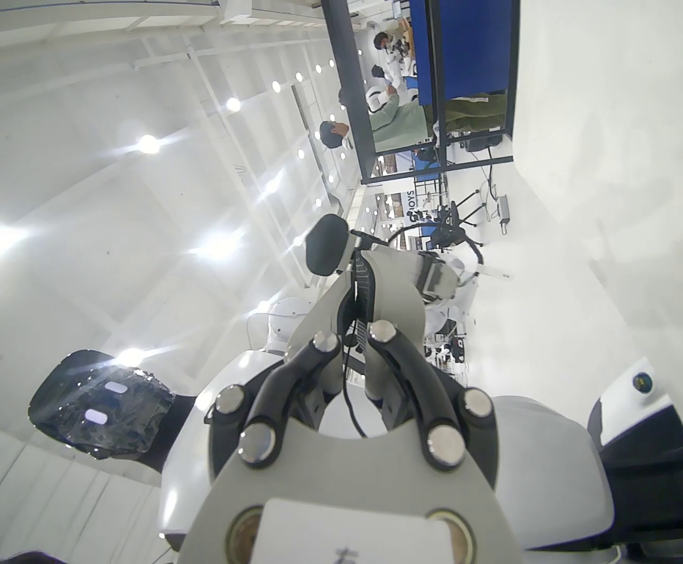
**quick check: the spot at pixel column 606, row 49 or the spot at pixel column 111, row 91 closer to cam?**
the spot at pixel column 606, row 49

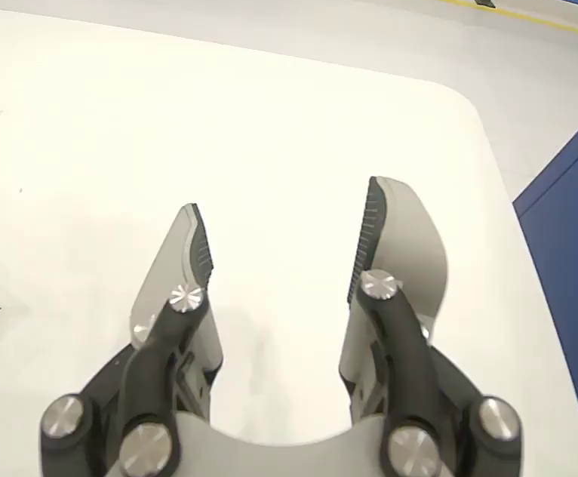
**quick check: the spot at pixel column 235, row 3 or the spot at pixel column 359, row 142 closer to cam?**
the spot at pixel column 359, row 142

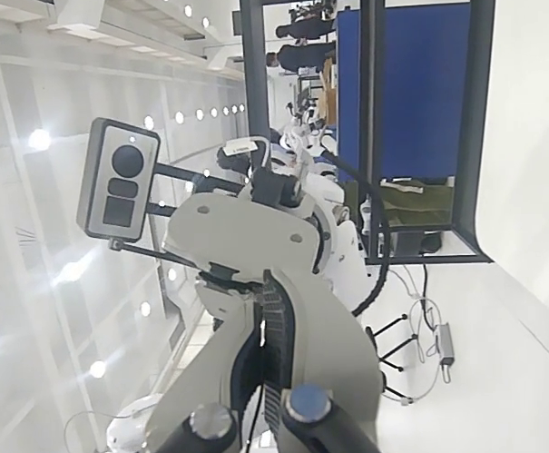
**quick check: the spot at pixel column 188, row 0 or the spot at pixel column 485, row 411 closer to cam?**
the spot at pixel column 485, row 411

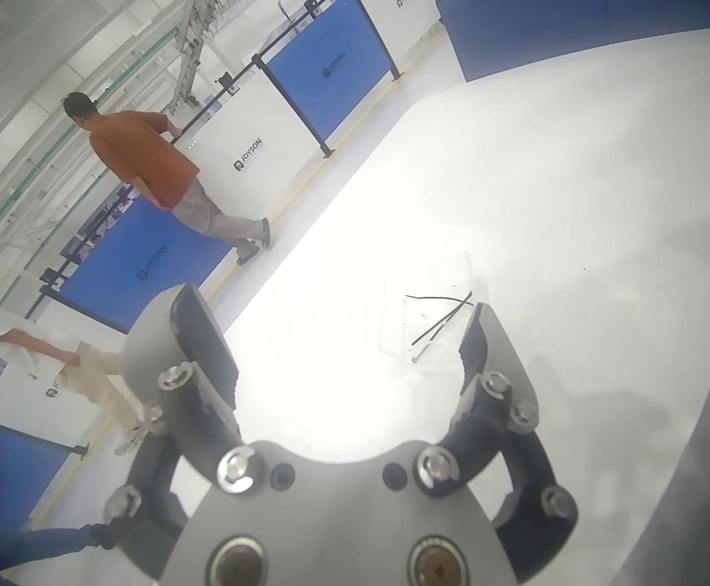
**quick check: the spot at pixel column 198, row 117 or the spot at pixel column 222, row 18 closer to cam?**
the spot at pixel column 198, row 117

